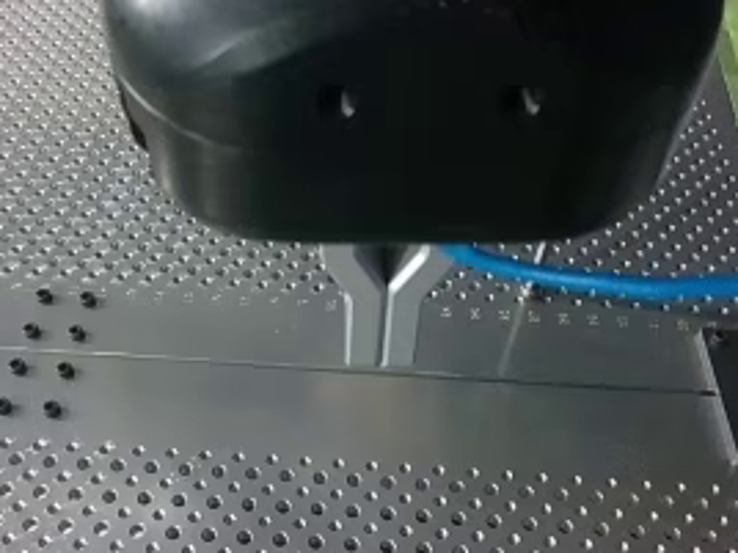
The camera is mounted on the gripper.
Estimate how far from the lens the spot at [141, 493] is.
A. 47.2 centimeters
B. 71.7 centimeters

A

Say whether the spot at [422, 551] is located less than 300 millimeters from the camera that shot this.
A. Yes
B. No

B

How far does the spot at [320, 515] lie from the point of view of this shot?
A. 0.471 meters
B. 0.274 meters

A

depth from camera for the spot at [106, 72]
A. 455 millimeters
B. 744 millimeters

B

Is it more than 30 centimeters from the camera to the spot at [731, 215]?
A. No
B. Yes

B

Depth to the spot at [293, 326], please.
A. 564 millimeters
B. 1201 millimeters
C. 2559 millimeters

A

